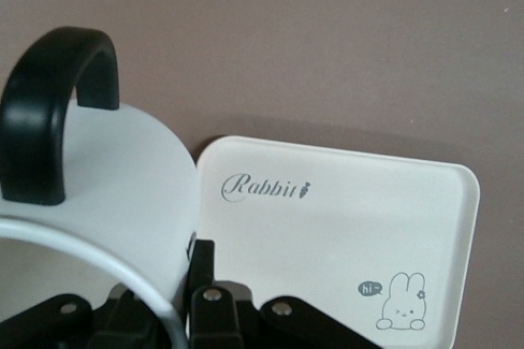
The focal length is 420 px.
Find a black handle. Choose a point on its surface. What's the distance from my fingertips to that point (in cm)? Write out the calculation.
Where the fingertips would meet: pixel (186, 279), depth ≈ 16.4 cm
Black handle: pixel (59, 180), depth ≈ 10.6 cm
Ahead = object depth - fingertip depth = 10.6 - 16.4 = -5.8 cm
Right of the fingertips ≈ -2.9 cm
Down from the fingertips ≈ -4.7 cm
Straight-line distance = √(ahead² + right² + down²) = √((-5.8)² + (-2.9)² + (-4.7)²) = 8.0 cm
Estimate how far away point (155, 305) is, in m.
0.112
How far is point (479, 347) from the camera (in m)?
0.463
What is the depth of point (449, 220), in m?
0.441
